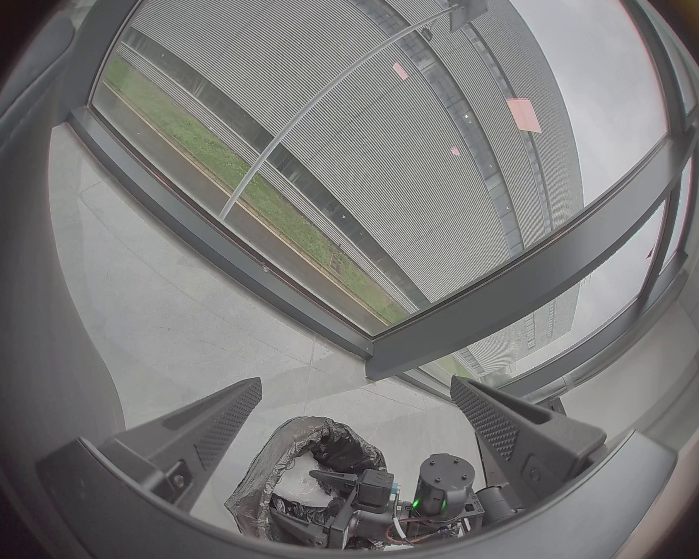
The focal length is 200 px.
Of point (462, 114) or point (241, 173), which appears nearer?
point (462, 114)

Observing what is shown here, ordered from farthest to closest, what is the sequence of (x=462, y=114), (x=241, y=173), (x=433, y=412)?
(x=433, y=412) > (x=241, y=173) > (x=462, y=114)

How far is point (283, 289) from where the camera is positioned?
59.0 cm

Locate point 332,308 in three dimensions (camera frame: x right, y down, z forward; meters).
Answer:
(-0.061, 0.104, 0.711)

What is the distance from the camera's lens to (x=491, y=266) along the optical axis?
0.592 metres

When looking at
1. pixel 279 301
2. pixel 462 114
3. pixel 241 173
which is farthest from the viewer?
pixel 279 301

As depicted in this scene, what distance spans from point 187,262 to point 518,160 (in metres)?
0.893

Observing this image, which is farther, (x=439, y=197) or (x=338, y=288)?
(x=338, y=288)

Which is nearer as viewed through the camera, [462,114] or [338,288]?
[462,114]

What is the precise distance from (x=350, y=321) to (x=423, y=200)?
49.5 cm

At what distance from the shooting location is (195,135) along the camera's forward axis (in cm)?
34.8

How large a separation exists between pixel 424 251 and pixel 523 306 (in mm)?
346

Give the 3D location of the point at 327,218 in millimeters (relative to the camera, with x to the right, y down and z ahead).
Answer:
(-58, -156, 504)

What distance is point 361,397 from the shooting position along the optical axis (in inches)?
25.60

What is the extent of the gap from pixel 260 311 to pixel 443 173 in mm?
600

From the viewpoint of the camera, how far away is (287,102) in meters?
0.328

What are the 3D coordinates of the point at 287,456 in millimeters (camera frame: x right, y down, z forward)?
(-69, 196, 172)

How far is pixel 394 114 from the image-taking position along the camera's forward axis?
346 mm

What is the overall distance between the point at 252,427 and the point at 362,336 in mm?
518

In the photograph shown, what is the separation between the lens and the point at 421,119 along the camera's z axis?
0.348 m

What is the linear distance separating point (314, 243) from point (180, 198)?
404mm

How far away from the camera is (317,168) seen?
16.71 inches

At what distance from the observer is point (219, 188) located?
43.9 cm
